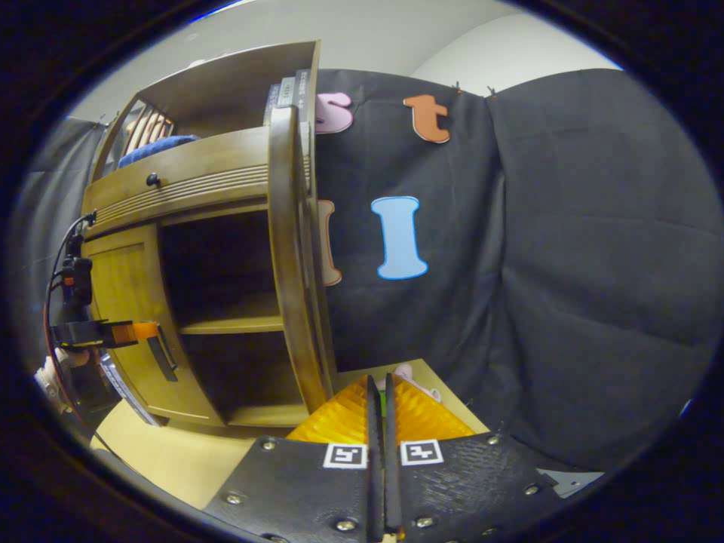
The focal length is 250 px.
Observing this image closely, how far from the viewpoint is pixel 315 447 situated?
0.064m

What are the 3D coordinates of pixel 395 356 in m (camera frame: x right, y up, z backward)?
(0.120, -0.346, -0.810)

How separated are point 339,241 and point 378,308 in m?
0.273

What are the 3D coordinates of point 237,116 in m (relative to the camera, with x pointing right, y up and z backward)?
(-0.427, 0.597, -0.570)

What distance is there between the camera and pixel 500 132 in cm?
68.1

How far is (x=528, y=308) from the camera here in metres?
0.685

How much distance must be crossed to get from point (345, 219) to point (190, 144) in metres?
0.514

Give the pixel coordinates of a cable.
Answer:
(47, 302)

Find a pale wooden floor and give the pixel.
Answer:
[189, 452]

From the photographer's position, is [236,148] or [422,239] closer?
[236,148]

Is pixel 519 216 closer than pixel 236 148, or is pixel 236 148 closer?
pixel 236 148

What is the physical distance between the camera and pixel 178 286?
55.3 cm

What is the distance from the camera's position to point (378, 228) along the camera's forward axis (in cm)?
73.6

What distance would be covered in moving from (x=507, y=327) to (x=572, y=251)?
1.418ft

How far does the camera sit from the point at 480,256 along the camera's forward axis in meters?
0.794

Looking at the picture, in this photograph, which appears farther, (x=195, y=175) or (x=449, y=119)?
(x=449, y=119)

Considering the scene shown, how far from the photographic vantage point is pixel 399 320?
787 millimetres

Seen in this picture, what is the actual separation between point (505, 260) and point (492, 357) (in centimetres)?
48.0

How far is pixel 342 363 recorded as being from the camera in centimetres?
78.5
